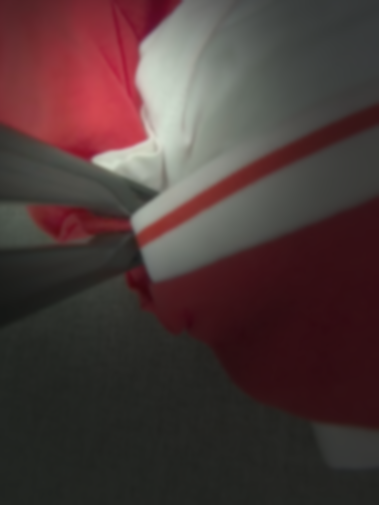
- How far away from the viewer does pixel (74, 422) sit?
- roughly 10.5 cm
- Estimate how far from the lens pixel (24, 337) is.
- roughly 10.9 cm
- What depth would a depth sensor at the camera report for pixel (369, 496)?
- roughly 9.3 cm
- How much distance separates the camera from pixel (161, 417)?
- roughly 10.1 cm
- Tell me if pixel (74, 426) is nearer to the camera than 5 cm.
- no
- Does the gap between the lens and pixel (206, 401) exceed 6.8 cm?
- yes
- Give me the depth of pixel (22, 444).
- roughly 10.8 cm
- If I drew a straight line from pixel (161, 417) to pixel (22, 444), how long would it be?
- roughly 5.3 cm
